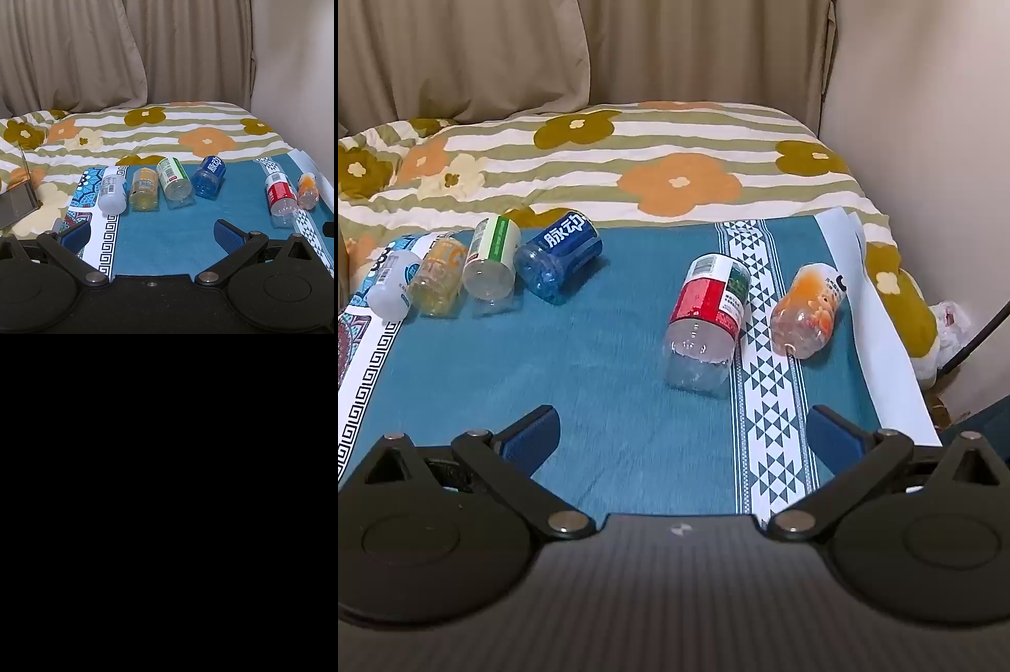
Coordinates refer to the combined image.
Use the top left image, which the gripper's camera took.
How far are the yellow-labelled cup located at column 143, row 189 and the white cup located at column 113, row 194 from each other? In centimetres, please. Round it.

about 6 centimetres

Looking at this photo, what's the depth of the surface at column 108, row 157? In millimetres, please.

about 911 millimetres

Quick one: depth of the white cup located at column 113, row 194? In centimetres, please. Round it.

about 37 centimetres

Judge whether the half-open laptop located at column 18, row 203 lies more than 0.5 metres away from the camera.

yes

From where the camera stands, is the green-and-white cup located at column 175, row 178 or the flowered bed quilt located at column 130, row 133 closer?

the green-and-white cup

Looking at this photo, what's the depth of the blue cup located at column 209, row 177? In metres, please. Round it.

about 0.41 metres

